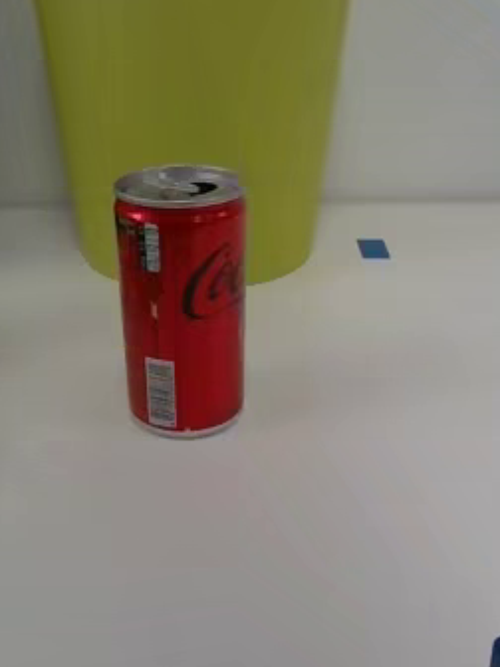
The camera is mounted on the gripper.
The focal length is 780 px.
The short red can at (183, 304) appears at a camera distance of three hundred seven millimetres.
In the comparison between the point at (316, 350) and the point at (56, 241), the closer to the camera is the point at (316, 350).
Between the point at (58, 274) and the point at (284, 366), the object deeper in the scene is the point at (58, 274).
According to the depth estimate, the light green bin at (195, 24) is four hundred eleven millimetres from the camera.
